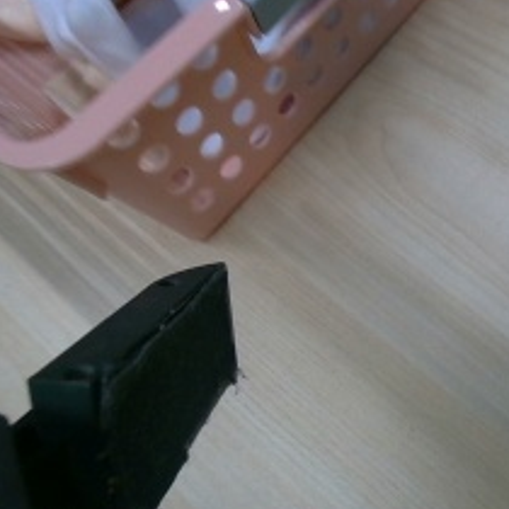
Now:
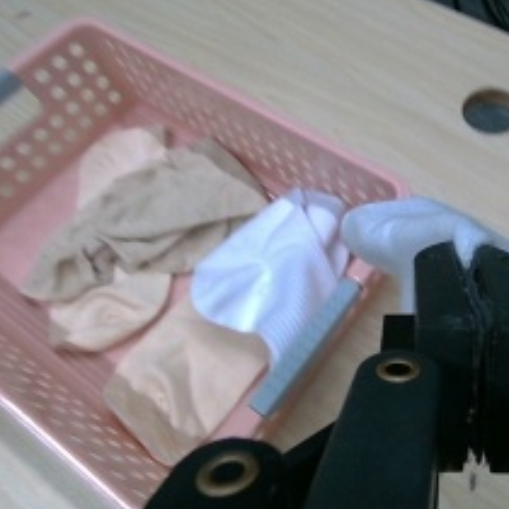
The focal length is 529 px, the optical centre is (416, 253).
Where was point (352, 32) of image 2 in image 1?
out of view
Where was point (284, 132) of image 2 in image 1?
out of view
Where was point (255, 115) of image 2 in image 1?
out of view
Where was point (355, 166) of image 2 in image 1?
out of view
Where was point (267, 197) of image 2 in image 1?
out of view
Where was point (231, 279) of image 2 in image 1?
out of view
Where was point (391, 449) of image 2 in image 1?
on the gripper
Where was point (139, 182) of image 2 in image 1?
out of view
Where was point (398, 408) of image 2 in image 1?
on the gripper
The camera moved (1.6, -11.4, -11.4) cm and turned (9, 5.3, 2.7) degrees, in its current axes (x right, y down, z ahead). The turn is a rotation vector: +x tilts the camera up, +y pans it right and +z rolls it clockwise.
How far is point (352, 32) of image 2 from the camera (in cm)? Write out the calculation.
Match in image 1: out of view, so can't triangulate
Estimated depth ~ 47.3 cm
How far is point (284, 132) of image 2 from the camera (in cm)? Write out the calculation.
Match in image 1: out of view, so can't triangulate
Estimated depth ~ 32.7 cm
